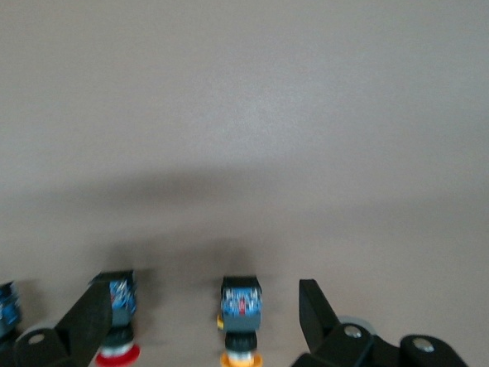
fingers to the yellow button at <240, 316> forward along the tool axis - 4 inches
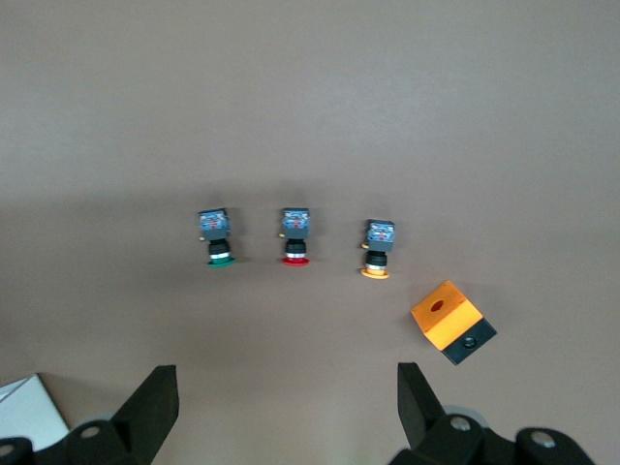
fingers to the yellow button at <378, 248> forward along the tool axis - 14 inches
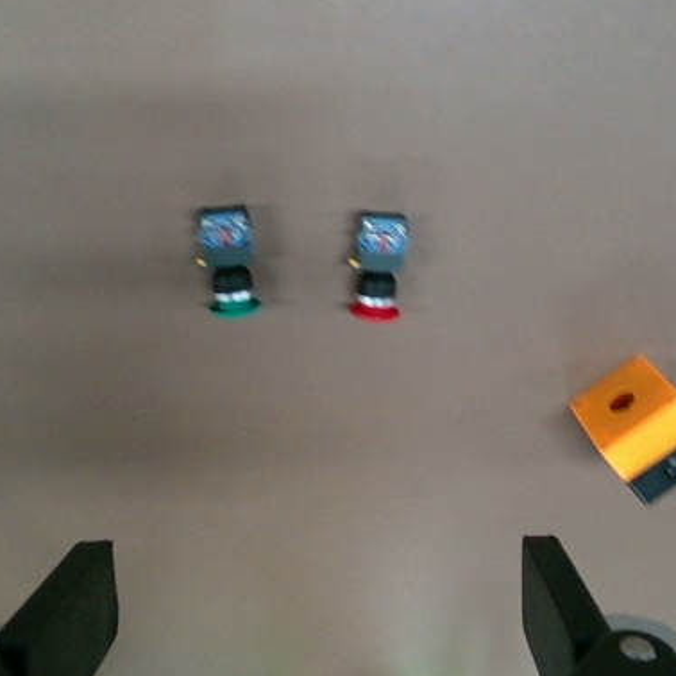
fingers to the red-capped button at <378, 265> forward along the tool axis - 13 inches
